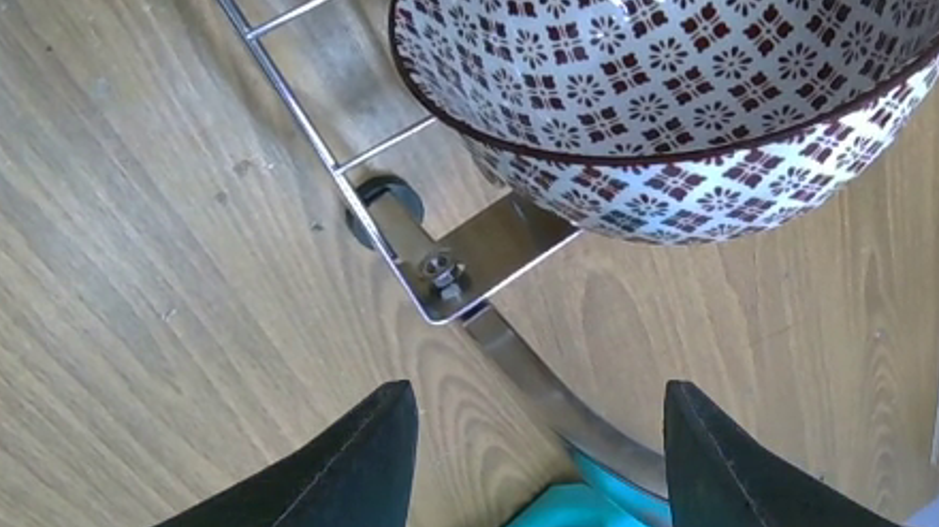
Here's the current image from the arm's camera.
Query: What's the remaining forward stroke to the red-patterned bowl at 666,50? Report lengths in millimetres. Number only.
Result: 92
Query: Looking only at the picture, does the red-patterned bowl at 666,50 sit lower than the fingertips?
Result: no
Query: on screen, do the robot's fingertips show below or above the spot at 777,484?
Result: above
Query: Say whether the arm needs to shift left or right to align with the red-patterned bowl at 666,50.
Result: right
